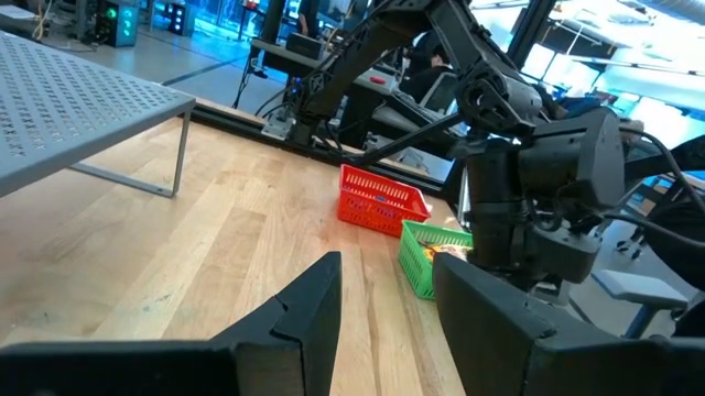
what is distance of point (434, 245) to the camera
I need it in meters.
0.513 m
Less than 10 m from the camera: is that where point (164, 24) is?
yes
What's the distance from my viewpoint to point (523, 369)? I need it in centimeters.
6.0 cm
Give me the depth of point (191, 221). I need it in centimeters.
43.5 cm
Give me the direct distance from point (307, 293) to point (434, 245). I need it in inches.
17.9 in
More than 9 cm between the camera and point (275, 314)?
no
